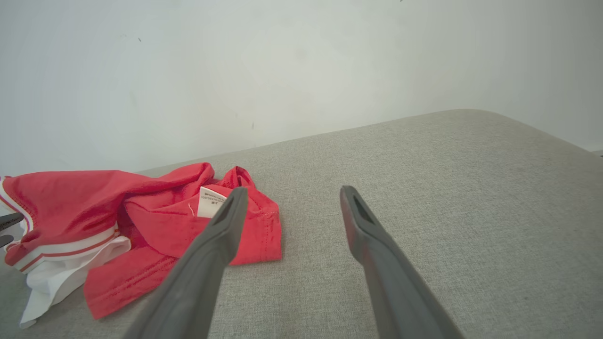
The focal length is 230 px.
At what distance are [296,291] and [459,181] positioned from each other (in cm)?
21.0

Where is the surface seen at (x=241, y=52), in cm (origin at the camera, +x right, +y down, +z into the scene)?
(-13.9, -31.1, 52.2)

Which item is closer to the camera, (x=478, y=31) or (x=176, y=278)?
(x=176, y=278)

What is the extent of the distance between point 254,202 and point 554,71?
2.622 ft

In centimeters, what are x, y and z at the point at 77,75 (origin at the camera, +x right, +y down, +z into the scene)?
(-55.5, -27.8, 53.8)

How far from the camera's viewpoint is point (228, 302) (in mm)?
188

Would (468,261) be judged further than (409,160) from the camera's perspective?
No

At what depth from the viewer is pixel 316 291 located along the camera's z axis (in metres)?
0.182

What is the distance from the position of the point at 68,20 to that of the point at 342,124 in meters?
0.683

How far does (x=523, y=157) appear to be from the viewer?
27.0cm

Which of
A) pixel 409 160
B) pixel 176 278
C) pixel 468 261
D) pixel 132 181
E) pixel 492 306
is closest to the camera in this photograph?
pixel 176 278

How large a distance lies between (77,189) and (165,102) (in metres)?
0.402

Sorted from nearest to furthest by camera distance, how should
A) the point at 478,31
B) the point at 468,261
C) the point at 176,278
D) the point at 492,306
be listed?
1. the point at 176,278
2. the point at 492,306
3. the point at 468,261
4. the point at 478,31

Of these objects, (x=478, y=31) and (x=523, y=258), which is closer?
(x=523, y=258)

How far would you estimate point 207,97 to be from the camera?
574 millimetres

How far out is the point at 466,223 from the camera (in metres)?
0.204

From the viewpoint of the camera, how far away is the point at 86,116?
1.935 ft

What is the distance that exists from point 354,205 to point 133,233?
0.869 ft

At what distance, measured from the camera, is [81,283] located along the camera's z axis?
0.733 feet

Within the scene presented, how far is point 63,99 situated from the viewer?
56.5 centimetres

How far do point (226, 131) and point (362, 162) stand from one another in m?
0.435

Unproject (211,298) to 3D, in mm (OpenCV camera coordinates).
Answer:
(-28, 34, 70)

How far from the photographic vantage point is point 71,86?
21.67 inches
